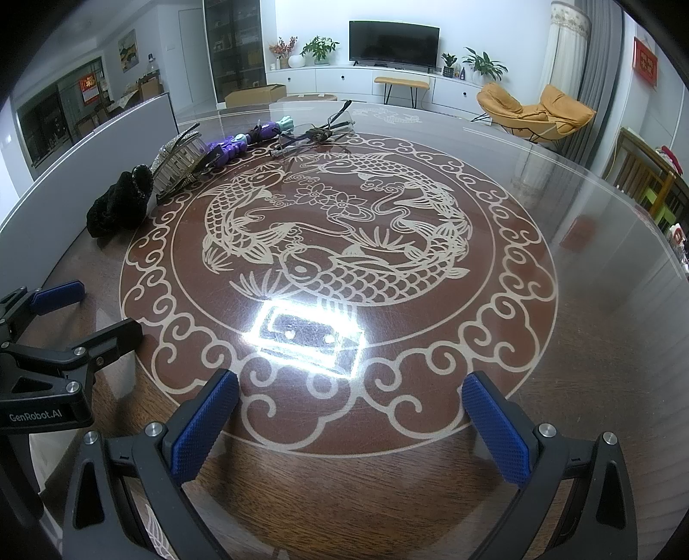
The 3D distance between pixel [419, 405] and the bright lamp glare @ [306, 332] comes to 0.062 m.
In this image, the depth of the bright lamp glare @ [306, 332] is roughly 0.126 m.
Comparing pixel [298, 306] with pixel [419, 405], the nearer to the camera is pixel [419, 405].
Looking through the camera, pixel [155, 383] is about 0.106 m away.
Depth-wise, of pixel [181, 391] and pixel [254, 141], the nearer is pixel [181, 391].
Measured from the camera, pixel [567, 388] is 0.103 m away.
